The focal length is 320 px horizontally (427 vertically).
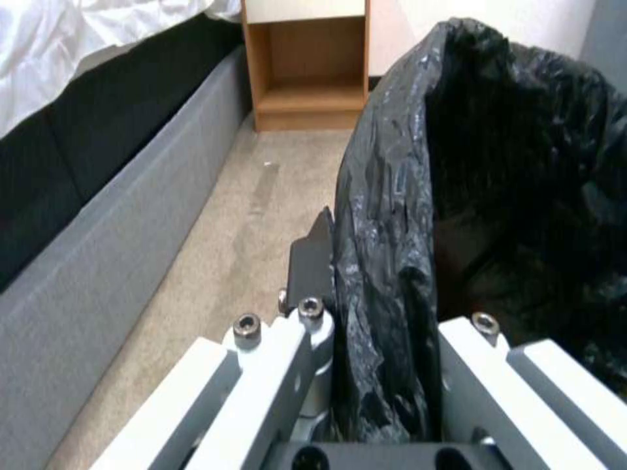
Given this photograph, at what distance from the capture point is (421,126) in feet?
0.36

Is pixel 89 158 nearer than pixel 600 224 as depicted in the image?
No

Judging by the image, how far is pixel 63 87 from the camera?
1.341 ft

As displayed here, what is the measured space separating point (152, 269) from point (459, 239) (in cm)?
59.2

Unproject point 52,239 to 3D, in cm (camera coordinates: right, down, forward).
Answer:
(-37.7, 0.5, 45.6)

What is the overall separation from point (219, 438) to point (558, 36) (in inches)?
62.67

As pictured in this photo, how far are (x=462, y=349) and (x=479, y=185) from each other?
0.419ft

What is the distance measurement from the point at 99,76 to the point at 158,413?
2.005 ft

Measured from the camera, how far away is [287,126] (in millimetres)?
1135

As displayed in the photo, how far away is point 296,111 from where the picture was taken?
1.11 meters

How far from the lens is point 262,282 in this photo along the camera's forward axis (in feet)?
2.12

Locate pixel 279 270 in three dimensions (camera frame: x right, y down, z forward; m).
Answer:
(-0.072, 0.057, 0.671)

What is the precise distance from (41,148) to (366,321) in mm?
529

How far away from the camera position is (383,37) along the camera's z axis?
1.26 m

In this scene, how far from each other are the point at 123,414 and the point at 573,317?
54.7 cm

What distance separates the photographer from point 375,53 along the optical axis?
1.29 m

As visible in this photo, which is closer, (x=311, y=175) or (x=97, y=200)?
(x=97, y=200)

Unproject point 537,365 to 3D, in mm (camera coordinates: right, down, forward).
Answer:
(57, 25, 81)

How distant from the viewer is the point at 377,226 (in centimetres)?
10.3

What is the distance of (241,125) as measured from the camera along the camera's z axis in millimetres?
1186

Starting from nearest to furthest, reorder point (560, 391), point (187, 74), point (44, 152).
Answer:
1. point (560, 391)
2. point (44, 152)
3. point (187, 74)

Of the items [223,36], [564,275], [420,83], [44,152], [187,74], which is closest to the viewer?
[420,83]
